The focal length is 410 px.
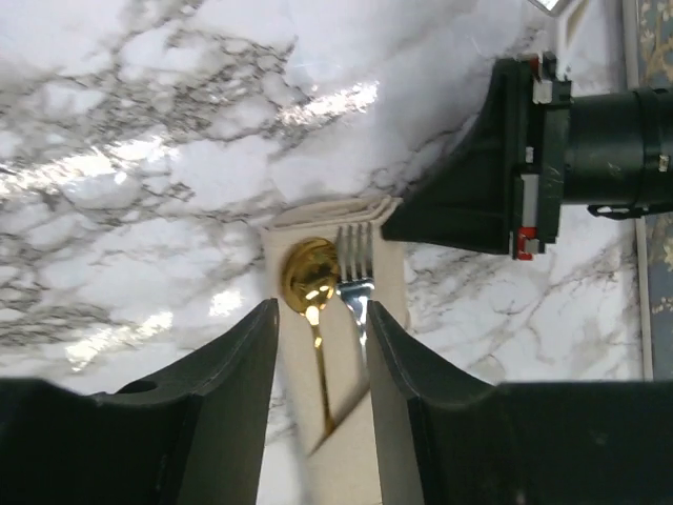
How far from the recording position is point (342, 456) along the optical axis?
0.955 feet

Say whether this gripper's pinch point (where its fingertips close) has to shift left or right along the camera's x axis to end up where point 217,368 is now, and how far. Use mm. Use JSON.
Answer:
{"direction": "left", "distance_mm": 19}

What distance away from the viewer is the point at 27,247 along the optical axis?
0.742ft

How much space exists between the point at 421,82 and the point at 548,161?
11.2 cm

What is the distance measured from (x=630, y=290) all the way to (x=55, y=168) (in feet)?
1.491

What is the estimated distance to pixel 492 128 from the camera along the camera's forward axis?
20.2cm

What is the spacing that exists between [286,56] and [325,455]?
0.262m

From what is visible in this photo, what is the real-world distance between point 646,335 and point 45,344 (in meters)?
0.490

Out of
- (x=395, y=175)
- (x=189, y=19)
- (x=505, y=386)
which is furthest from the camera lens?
(x=395, y=175)

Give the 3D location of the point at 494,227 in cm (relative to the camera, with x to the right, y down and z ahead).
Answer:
(8.8, -1.7, 23.2)

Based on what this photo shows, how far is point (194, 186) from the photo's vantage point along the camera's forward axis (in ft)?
0.800

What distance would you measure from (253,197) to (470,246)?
13.4 cm

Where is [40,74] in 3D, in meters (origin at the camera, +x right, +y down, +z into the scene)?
(-0.153, -0.094, 0.209)

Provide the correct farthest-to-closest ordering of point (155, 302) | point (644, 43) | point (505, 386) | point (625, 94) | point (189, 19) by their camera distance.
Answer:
point (644, 43), point (155, 302), point (189, 19), point (625, 94), point (505, 386)

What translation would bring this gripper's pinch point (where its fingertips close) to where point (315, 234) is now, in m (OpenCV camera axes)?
(-0.008, -0.034, 0.113)

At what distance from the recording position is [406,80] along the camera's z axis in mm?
265

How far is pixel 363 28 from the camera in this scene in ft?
0.819

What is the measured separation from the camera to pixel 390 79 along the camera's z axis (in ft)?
0.860

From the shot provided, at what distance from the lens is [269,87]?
0.242 metres

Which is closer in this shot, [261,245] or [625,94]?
[625,94]

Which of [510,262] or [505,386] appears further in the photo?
[510,262]

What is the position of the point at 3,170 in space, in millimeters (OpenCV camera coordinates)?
(-177, -46, 214)

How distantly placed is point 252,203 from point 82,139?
97 millimetres

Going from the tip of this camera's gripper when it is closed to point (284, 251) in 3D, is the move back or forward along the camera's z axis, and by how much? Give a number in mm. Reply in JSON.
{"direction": "forward", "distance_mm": 107}

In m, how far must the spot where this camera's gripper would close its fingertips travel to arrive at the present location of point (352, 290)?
0.125

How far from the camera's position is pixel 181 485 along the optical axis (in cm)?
6.3

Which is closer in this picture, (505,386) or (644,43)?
(505,386)
